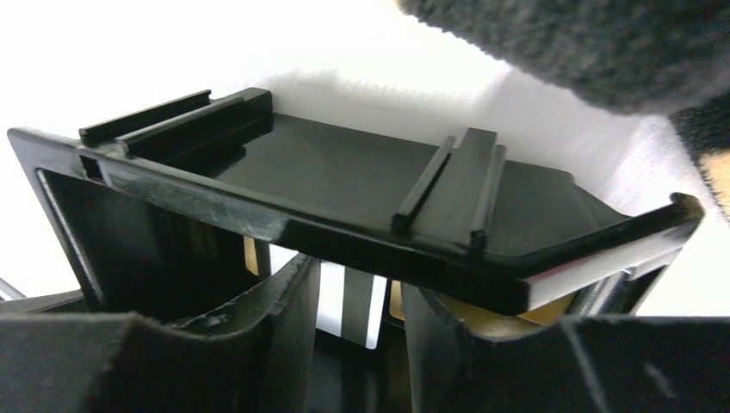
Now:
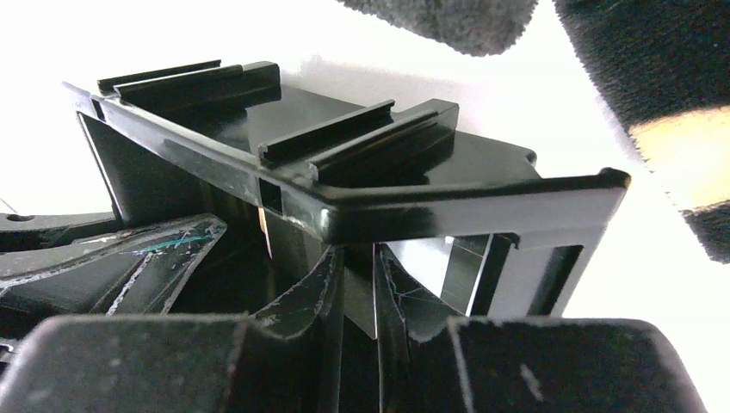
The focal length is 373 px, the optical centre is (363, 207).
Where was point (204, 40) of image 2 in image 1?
[170, 40]
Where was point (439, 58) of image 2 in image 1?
[468, 70]
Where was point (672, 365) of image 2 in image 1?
on the gripper
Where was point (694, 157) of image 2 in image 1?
out of view
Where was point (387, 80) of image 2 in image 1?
[403, 93]
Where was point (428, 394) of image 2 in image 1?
on the gripper
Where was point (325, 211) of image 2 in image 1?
moved
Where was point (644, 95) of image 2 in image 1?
[726, 122]
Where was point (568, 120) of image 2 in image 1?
[619, 145]
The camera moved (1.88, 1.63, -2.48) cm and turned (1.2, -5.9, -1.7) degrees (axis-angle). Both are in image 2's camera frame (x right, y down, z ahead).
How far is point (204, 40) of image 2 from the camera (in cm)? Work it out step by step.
In image 1: (170, 40)
Lens distortion: small
Without the rotation = (170, 40) rotated by (-1.2, 5.9, 1.7) degrees = (222, 52)
Shift in x = 222 − 204 = 18 px
Pixels from centre = 222 − 363 = -141 px
Depth = (focal length × move right − pixels from centre × move ahead) ÷ shift = (373 × 1.88 − (-141) × (-2.48)) ÷ 18 = (701.24 − 349.68) ÷ 18 = 351.56 ÷ 18 = 19.5 cm
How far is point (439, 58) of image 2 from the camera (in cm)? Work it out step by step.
In image 1: (468, 70)
Lens distortion: small
Without the rotation = (468, 70) rotated by (-1.2, 5.9, 1.7) degrees = (514, 78)
Shift in x = 514 − 439 = 75 px
Pixels from centre = 514 − 363 = 151 px
Depth = (focal length × move right − pixels from centre × move ahead) ÷ shift = (373 × 1.88 − 151 × (-2.48)) ÷ 75 = (701.24 − (-374.48)) ÷ 75 = 1075.72 ÷ 75 = 14.3 cm
